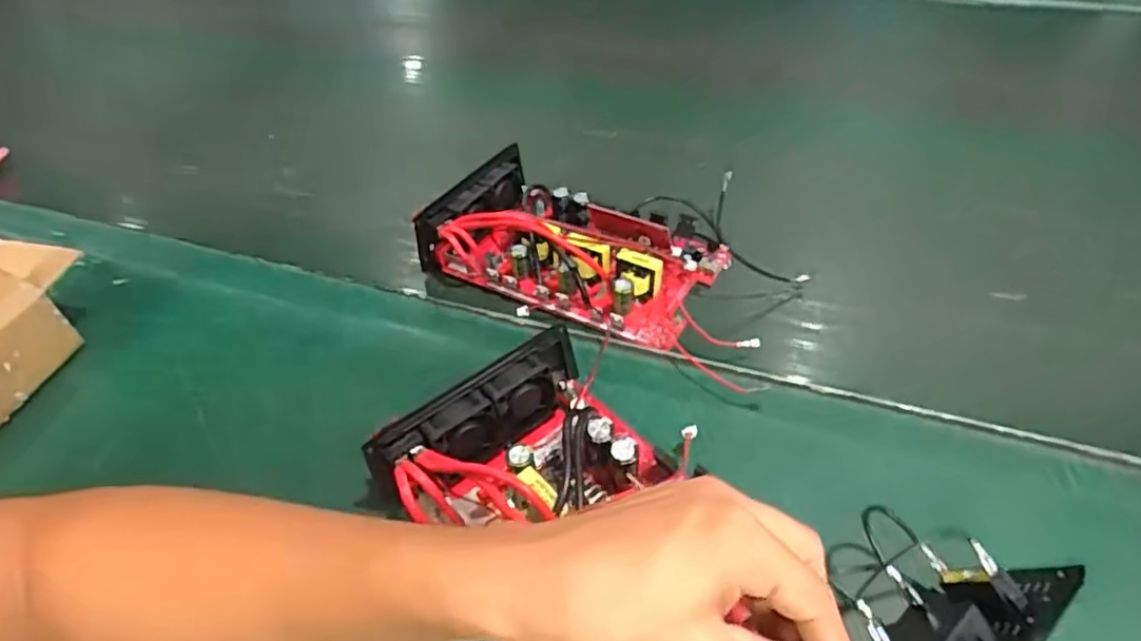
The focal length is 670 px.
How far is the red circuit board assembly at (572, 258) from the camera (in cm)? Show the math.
Opposite edges: (430, 202), (688, 326)
Actual span ≈ 22.8 cm
Span in pixels = √((688 - 430)² + (326 - 202)²) = 286 px
Distance from the camera = focal length × actual span / span in pixels = 670 × 22.8 / 286 = 53.4 cm
